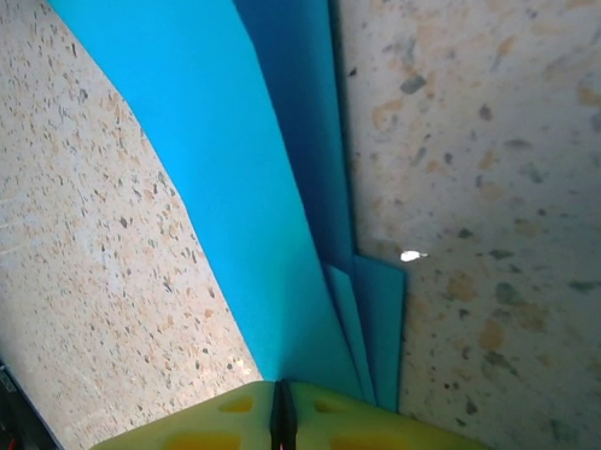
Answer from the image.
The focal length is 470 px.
how much do i slide the jaws over and up or down so they're lined up on the paper plane at pixel [251, 139]
In centimeters, please. No need to be exact. left 1 centimeter; up 5 centimeters
